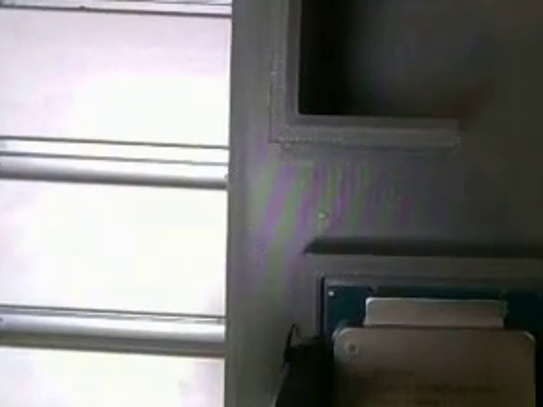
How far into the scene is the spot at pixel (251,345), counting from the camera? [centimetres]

It's 17.1 centimetres away.

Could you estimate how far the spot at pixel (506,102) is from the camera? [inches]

6.2 inches or so.

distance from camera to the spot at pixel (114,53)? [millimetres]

It's 176 millimetres away.

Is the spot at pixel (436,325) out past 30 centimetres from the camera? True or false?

false

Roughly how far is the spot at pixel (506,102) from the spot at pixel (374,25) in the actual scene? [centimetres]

It comes to 3.4 centimetres.

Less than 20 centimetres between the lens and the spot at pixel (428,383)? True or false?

true

